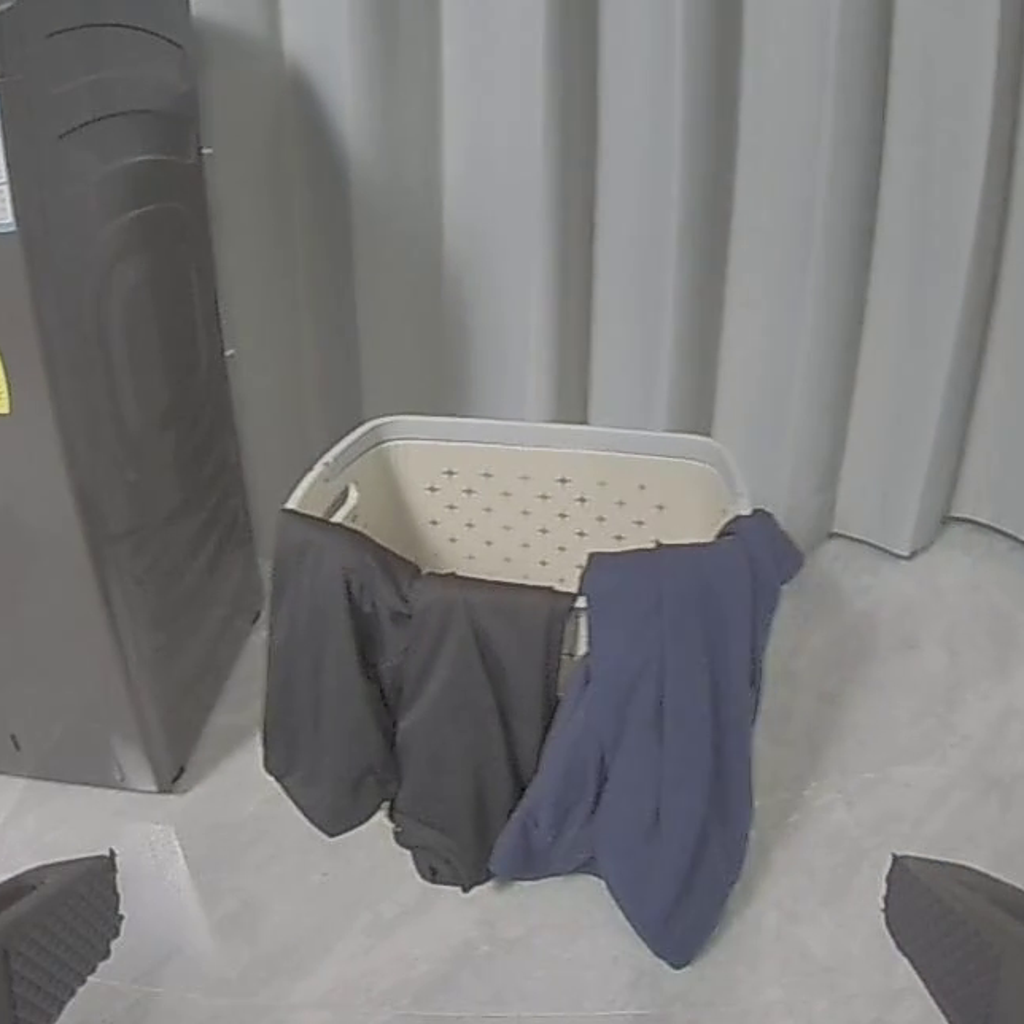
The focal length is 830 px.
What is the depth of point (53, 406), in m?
0.62
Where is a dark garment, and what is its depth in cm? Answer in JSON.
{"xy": [412, 684], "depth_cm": 63.6}
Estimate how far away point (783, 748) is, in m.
0.88
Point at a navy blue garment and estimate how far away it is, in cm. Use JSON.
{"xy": [646, 786], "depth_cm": 60.5}
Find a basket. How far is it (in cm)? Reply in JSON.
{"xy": [487, 498], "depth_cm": 87.3}
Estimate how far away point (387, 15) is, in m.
0.94
